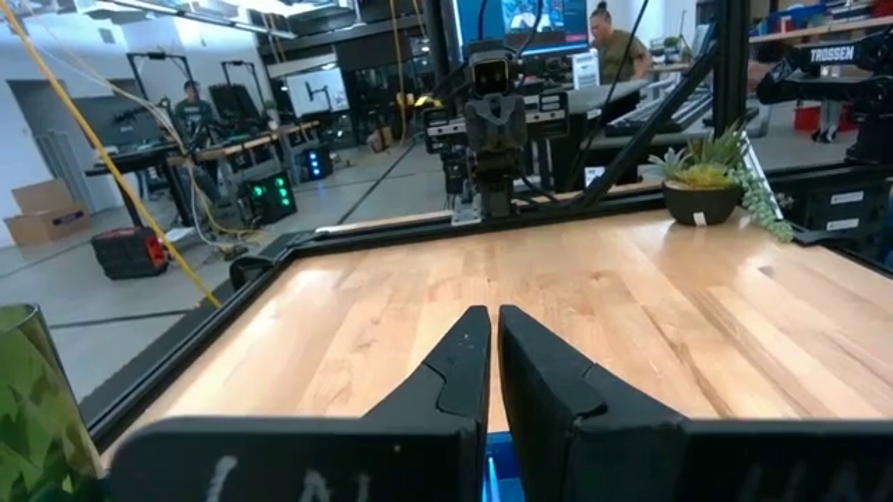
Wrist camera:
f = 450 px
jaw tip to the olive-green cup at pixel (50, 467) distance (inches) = 11.1
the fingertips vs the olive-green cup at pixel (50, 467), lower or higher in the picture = higher
